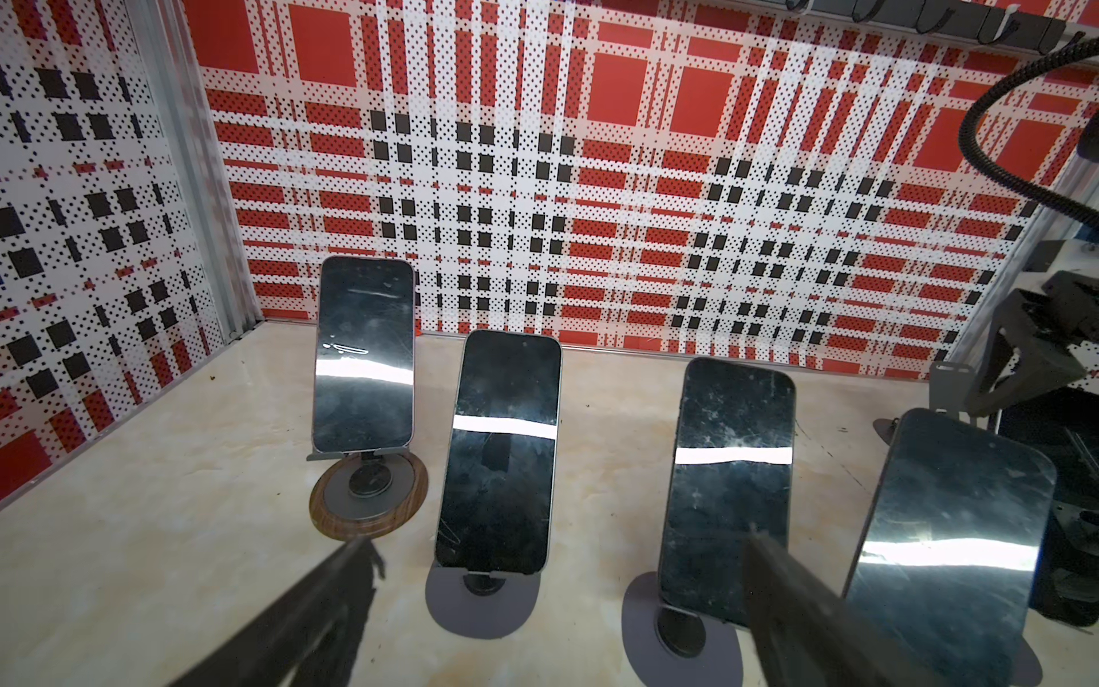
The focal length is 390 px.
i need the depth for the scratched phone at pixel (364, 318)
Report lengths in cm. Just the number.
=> 30.9
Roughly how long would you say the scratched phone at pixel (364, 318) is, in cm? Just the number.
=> 14.3
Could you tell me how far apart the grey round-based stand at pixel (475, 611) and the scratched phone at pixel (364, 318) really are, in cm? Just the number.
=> 22.0
